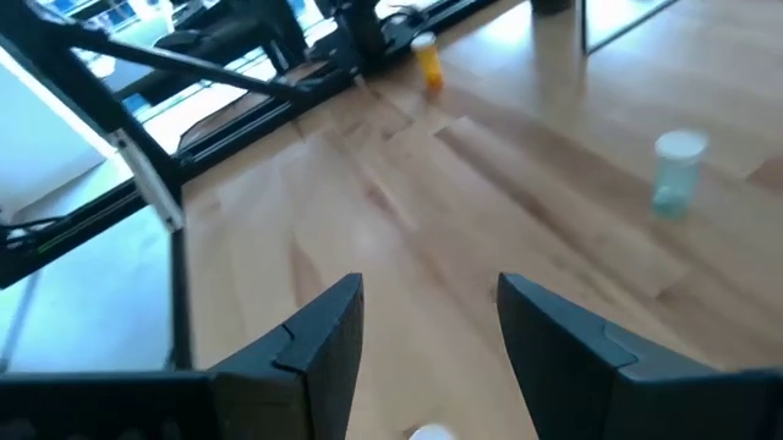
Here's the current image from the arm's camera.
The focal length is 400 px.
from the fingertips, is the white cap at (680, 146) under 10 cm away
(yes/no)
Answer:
no
